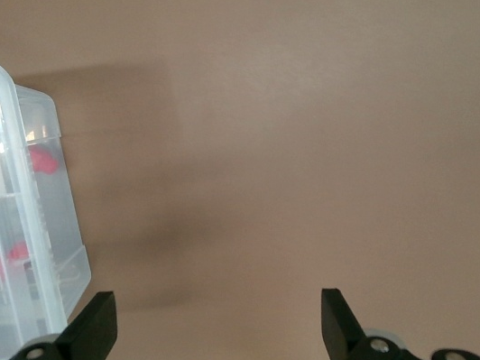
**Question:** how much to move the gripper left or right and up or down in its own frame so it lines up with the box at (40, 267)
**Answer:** Left 22.5 centimetres and down 8.4 centimetres.

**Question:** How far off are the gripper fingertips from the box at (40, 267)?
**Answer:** Approximately 33.8 centimetres.

